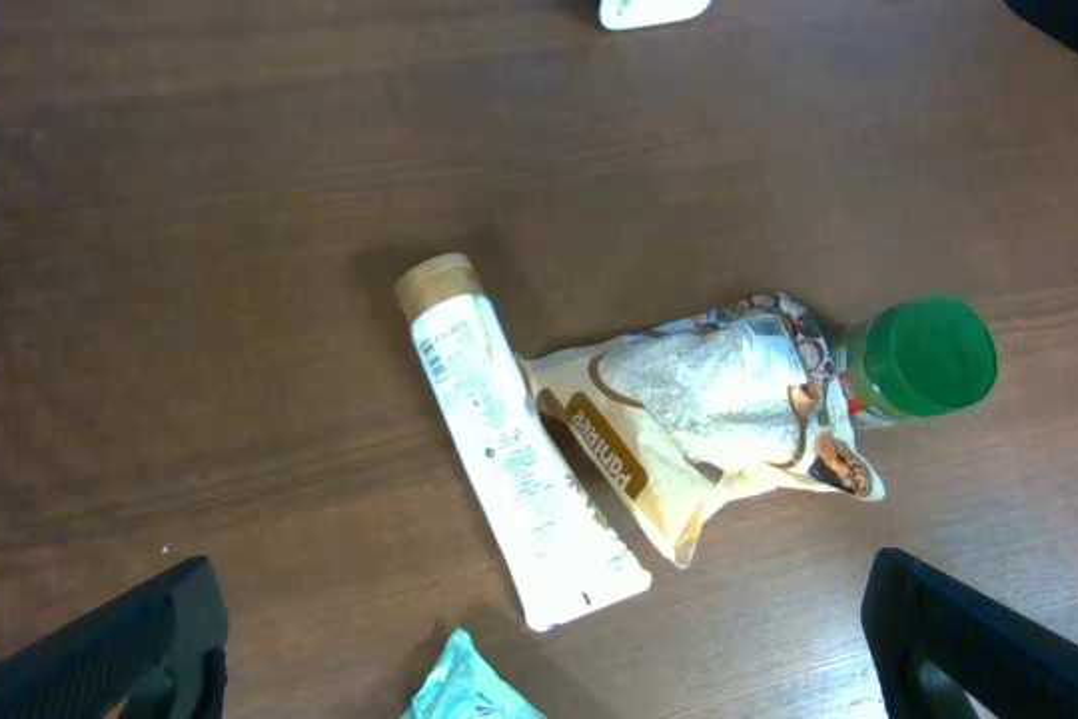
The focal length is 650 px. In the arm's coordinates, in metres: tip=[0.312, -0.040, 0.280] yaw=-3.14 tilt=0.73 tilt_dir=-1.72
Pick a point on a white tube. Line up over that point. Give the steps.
White tube: pixel (575, 568)
Spot straight below the gripper: (479, 547)
Offset right in the image ≈ 0.048 m
Offset up in the image ≈ -0.009 m
Image right, in the arm's axes = (cos(yaw), sin(yaw)) = (cos(-3.14), sin(-3.14)) = (-1.000, -0.002)
Image up, in the arm's axes = (-sin(yaw), cos(yaw)) = (0.002, -1.000)
Move = offset right · image right + offset up · image up = 0.048 · (-1.000, -0.002) + (-0.009) · (0.002, -1.000) = (-0.048, 0.009) m
Goal = tip + move = (0.312, -0.040) + (-0.048, 0.009) = (0.264, -0.031) m
Length of the move = √((-0.048)² + 0.009²) = 0.049 m
Lined up to begin with (within 0.02 m)? 0.049 ≥ 0.02, so no
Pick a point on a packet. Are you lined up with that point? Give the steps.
Packet: pixel (699, 402)
Spot straight below the gripper: (479, 547)
Offset right in the image ≈ 0.126 m
Offset up in the image ≈ 0.084 m
Image right, in the arm's axes = (cos(yaw), sin(yaw)) = (cos(-3.14), sin(-3.14)) = (-1.000, -0.002)
Image up, in the arm's axes = (-sin(yaw), cos(yaw)) = (0.002, -1.000)
Move = offset right · image right + offset up · image up = 0.126 · (-1.000, -0.002) + 0.084 · (0.002, -1.000) = (-0.126, -0.084) m
Goal = tip + move = (0.312, -0.040) + (-0.126, -0.084) = (0.186, -0.124) m
Length of the move = √((-0.126)² + (-0.084)²) = 0.151 m
Lined up (within 0.02 m)? 0.151 ≥ 0.02, so no
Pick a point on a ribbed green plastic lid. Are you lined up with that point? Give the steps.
Ribbed green plastic lid: pixel (931, 360)
Spot straight below the gripper: (479, 547)
Offset right in the image ≈ 0.239 m
Offset up in the image ≈ 0.101 m
Image right, in the arm's axes = (cos(yaw), sin(yaw)) = (cos(-3.14), sin(-3.14)) = (-1.000, -0.002)
Image up, in the arm's axes = (-sin(yaw), cos(yaw)) = (0.002, -1.000)
Move = offset right · image right + offset up · image up = 0.239 · (-1.000, -0.002) + 0.101 · (0.002, -1.000) = (-0.239, -0.101) m
Goal = tip + move = (0.312, -0.040) + (-0.239, -0.101) = (0.073, -0.141) m
Length of the move = √((-0.239)² + (-0.101)²) = 0.259 m
Lined up (within 0.02 m)? 0.259 ≥ 0.02, so no
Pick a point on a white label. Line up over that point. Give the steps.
White label: pixel (775, 356)
Spot straight below the gripper: (479, 547)
Offset right in the image ≈ 0.175 m
Offset up in the image ≈ 0.114 m
Image right, in the arm's axes = (cos(yaw), sin(yaw)) = (cos(-3.14), sin(-3.14)) = (-1.000, -0.002)
Image up, in the arm's axes = (-sin(yaw), cos(yaw)) = (0.002, -1.000)
Move = offset right · image right + offset up · image up = 0.175 · (-1.000, -0.002) + 0.114 · (0.002, -1.000) = (-0.175, -0.114) m
Goal = tip + move = (0.312, -0.040) + (-0.175, -0.114) = (0.137, -0.154) m
Length of the move = √((-0.175)² + (-0.114)²) = 0.209 m
Lined up to begin with (within 0.02 m)? 0.209 ≥ 0.02, so no
